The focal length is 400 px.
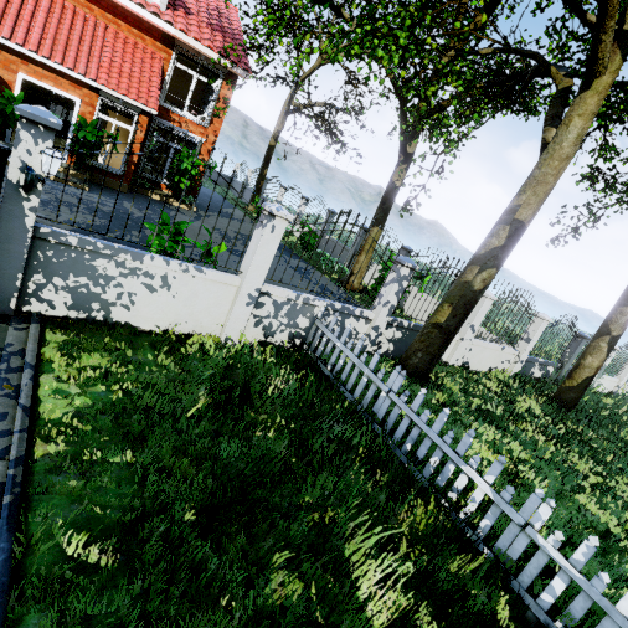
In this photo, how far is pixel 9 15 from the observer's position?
40.4ft

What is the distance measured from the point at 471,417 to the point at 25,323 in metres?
7.52

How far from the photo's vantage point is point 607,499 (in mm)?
6985

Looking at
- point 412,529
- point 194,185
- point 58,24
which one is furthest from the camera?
point 194,185

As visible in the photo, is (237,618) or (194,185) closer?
(237,618)

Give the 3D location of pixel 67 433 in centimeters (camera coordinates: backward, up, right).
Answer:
(-385, -115, -237)

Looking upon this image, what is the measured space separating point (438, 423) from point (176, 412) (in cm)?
339

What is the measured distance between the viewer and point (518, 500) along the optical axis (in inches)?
214

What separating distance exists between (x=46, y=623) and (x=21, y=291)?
4264 mm

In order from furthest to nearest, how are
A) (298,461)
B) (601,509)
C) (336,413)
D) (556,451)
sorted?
(556,451)
(601,509)
(336,413)
(298,461)

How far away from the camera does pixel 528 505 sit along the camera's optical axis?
4.28 m

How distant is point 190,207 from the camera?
59.3 ft

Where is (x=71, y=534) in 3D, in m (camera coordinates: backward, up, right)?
(-3.11, -1.71, -1.88)

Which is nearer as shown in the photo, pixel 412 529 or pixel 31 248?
pixel 412 529

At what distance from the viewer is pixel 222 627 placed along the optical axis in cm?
279

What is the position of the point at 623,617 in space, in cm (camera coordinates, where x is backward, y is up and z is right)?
(-350, -269, 275)

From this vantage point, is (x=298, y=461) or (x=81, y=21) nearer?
(x=298, y=461)

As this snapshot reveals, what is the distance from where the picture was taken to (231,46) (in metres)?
12.0

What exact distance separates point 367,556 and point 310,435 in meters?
1.70

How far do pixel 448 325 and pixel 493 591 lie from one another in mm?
4898

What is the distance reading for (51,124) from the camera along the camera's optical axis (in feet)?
15.1

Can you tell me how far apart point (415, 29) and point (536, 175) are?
4.29 metres

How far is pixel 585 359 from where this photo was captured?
10.6 meters
